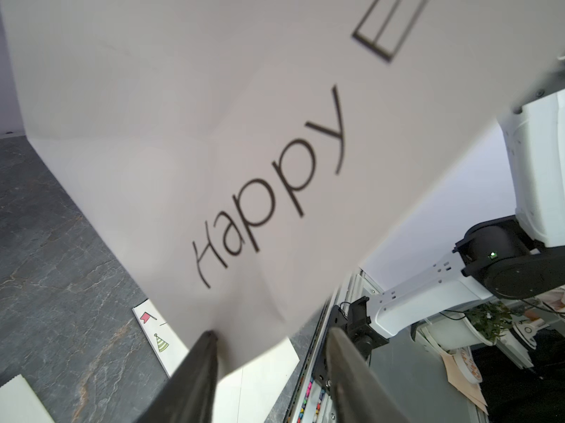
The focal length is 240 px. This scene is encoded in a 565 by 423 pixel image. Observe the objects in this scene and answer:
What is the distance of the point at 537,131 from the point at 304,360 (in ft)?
1.615

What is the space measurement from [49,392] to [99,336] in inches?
2.75

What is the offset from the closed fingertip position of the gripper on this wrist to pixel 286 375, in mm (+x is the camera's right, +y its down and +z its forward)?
(13, 244, 365)

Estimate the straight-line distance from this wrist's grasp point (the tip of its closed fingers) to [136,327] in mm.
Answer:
374

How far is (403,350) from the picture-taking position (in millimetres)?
709

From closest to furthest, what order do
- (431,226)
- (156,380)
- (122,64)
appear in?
(122,64), (156,380), (431,226)

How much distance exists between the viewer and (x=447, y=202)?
0.643 m

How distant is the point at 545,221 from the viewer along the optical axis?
290 millimetres

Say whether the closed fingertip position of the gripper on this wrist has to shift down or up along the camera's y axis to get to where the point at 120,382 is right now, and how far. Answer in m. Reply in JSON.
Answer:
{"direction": "down", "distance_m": 0.175}

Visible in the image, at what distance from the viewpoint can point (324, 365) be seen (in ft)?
1.704

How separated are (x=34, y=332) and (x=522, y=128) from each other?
2.018 ft

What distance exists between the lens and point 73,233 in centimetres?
38.9

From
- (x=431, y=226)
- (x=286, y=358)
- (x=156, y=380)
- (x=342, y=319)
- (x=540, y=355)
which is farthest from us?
(x=540, y=355)

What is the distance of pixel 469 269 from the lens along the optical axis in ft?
1.121

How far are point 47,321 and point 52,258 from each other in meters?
0.091

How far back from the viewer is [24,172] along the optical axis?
39.7cm

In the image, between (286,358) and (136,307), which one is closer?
(136,307)

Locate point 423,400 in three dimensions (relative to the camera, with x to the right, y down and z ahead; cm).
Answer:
(35.8, 45.3, 63.9)

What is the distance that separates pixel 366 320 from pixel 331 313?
0.572 feet

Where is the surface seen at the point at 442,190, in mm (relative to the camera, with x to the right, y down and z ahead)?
(405, -52, 636)

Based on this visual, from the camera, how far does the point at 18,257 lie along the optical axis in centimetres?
32.9

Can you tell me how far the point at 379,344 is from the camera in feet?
1.519

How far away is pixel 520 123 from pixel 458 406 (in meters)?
0.784

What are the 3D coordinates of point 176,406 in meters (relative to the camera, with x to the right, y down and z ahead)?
(-0.028, 0.048, 0.061)

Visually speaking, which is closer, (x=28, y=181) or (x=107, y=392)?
(x=107, y=392)

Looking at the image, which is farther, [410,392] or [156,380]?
[410,392]

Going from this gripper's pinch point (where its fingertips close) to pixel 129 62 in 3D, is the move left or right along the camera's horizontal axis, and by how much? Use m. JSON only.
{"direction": "left", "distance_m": 0.050}
